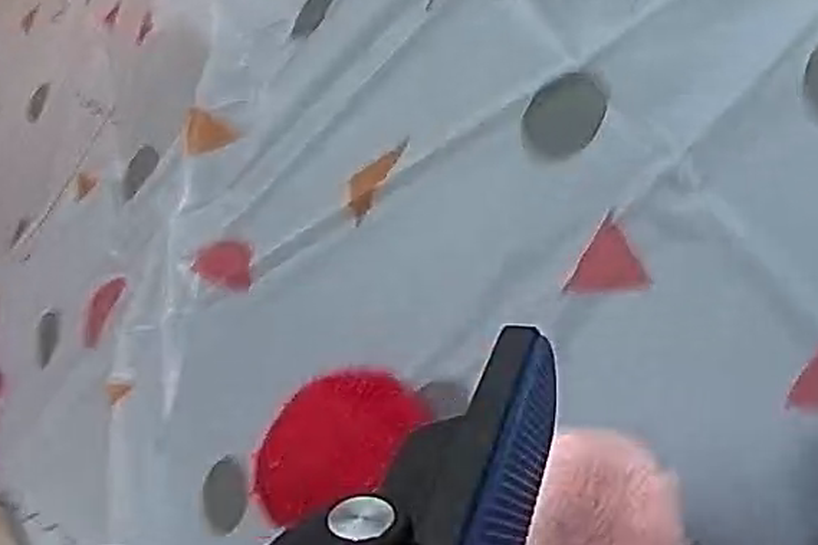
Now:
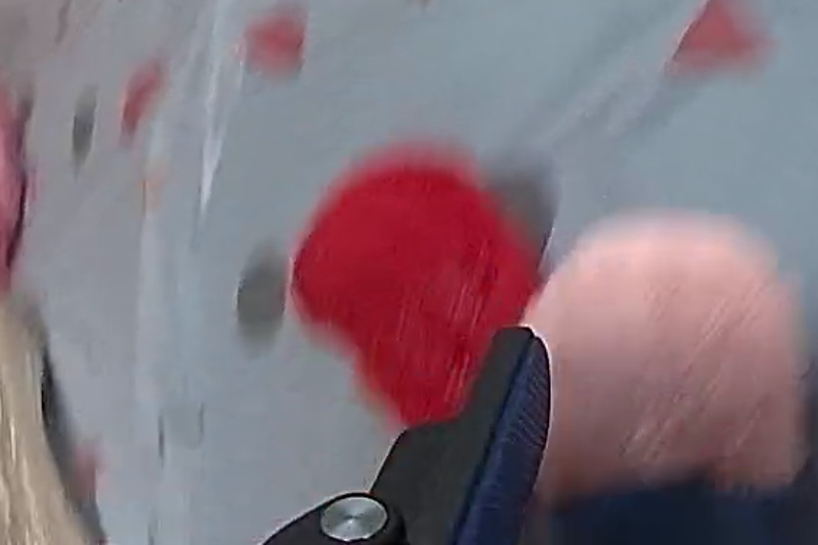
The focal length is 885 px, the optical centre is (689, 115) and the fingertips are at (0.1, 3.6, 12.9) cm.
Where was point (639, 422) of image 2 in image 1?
out of view
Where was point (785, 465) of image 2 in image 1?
out of view
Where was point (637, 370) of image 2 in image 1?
[545, 540]
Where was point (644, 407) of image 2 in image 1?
out of view
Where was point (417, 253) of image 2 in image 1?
[359, 464]
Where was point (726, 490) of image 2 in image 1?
out of view
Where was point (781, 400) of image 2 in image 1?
out of view
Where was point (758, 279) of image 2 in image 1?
[644, 468]
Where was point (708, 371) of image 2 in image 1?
[604, 542]
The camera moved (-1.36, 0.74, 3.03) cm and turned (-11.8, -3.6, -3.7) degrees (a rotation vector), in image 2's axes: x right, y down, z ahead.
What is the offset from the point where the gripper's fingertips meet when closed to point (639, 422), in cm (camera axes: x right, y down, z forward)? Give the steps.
Match in image 1: out of view, so can't triangulate
Depth ≈ 13.5 cm
Right of the camera ≈ -0.8 cm
Down from the camera ≈ 4.9 cm
Offset = (right, down, depth) - fingertips = (-0.8, 4.9, 13.5) - (0.1, 3.6, 12.9) = (-0.9, 1.3, 0.6) cm
Would closing now pinch that exact spot? maybe
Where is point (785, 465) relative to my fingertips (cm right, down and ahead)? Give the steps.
Match in image 1: out of view, so can't triangulate
Depth ≈ 13.8 cm
Right of the camera ≈ 1.6 cm
Down from the camera ≈ 5.8 cm
Offset = (right, down, depth) - fingertips = (1.6, 5.8, 13.8) - (0.1, 3.6, 12.9) = (1.5, 2.2, 0.9) cm
Would closing now pinch that exact spot? no
